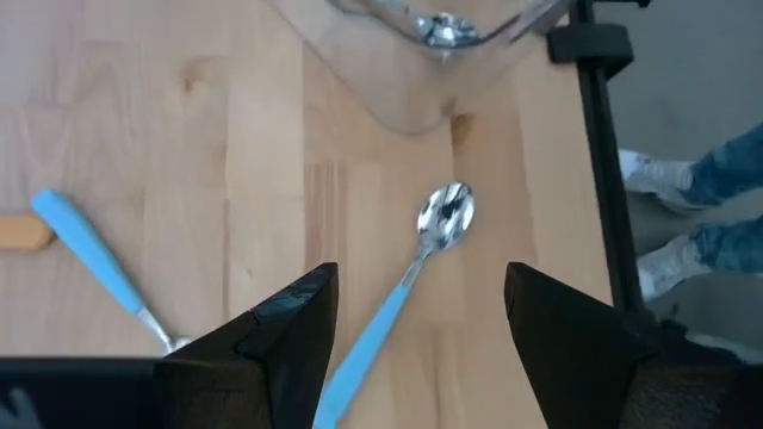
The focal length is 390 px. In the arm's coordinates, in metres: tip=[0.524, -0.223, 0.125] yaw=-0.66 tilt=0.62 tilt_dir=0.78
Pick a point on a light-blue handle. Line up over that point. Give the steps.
Light-blue handle: pixel (373, 335)
Where the gripper would land: (384, 303)
Offset right in the image ≈ -0.006 m
Offset up in the image ≈ -0.017 m
Image right, in the arm's axes = (cos(yaw), sin(yaw)) = (cos(-0.66), sin(-0.66)) = (0.790, -0.613)
Image up, in the arm's axes = (-sin(yaw), cos(yaw)) = (0.613, 0.790)
Move = offset right × image right + offset up × image up = -0.006 × (0.790, -0.613) + (-0.017) × (0.613, 0.790) = (-0.015, -0.010) m
Target = tip + move = (0.524, -0.223) + (-0.015, -0.010) = (0.509, -0.233) m
Distance to move = √((-0.015)² + (-0.010)²) = 0.018 m
Lined up before moving (within 0.02 m)? 0.018 < 0.02, so yes
